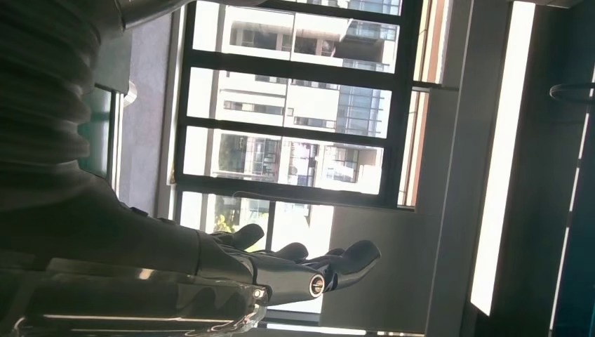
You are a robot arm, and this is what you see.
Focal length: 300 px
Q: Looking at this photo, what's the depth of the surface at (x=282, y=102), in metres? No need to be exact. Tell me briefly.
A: Looks like 2.4 m.
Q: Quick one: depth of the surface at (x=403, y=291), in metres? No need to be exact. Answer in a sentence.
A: It's roughly 2.3 m from the lens.
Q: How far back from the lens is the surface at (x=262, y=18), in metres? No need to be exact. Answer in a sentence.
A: It's 2.4 m away.
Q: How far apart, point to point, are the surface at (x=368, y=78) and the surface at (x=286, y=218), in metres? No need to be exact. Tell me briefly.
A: About 1.3 m.
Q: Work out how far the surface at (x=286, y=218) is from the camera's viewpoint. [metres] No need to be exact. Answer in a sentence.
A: It's roughly 2.4 m from the lens.
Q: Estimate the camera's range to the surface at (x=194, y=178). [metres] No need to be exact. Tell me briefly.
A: 2.4 m.
